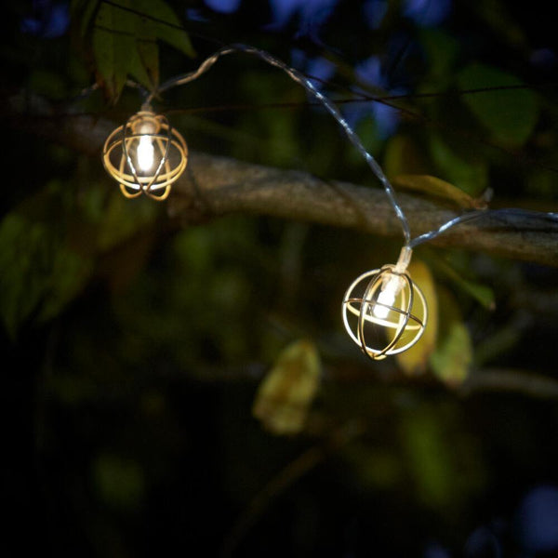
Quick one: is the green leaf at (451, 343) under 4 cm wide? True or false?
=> true
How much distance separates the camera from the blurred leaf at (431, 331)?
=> 40.4 cm
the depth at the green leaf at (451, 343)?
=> 42.5 cm
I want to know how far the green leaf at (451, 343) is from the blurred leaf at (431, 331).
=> 2.7 cm
